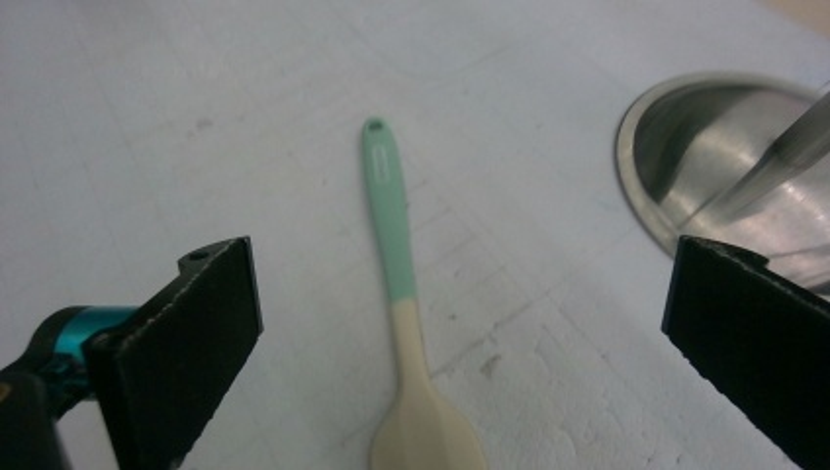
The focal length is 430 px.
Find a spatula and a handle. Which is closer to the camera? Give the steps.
Spatula: at (425, 439), depth ~ 15.4 cm
Handle: at (382, 161), depth ~ 21.7 cm
Depths: 15.4 < 21.7
Answer: spatula
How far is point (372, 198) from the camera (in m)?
0.205
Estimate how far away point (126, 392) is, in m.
0.050
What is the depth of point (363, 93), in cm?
24.5
